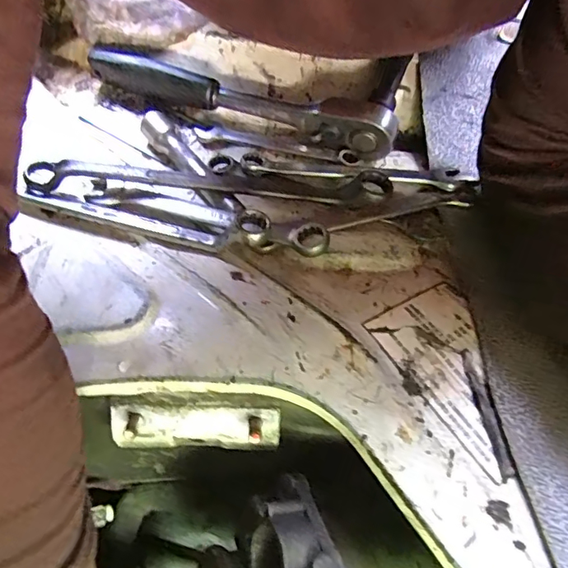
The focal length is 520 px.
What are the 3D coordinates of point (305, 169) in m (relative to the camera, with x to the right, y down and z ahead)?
(0.016, -0.083, 0.375)

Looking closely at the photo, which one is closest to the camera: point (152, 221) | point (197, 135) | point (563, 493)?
point (563, 493)

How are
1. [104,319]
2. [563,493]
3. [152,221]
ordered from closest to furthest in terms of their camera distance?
1. [563,493]
2. [104,319]
3. [152,221]

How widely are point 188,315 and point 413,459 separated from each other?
14.4cm

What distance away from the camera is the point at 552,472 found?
0.829 feet

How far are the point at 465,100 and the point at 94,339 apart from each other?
1.058 ft

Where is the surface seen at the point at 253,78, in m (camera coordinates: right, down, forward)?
(-0.024, -0.163, 0.411)

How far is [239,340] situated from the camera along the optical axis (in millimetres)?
288

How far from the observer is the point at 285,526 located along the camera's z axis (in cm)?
25.8

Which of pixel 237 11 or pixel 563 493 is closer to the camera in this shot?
pixel 563 493

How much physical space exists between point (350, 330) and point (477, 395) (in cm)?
7.6

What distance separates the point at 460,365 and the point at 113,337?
0.193 metres

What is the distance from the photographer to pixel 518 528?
240 millimetres

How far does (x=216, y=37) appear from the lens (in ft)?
1.371

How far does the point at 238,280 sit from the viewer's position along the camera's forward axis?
0.315m

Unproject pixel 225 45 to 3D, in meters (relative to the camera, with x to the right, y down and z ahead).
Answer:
(-0.047, -0.192, 0.417)

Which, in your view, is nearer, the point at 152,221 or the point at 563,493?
the point at 563,493

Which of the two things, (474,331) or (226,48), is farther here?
(226,48)

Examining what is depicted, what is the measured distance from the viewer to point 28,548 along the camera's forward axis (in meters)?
0.228

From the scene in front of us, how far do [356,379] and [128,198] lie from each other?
0.194 m

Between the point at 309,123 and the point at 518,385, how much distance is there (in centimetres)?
22.3

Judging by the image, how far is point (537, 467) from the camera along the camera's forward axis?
25.4 cm

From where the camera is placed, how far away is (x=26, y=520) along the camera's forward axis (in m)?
0.224
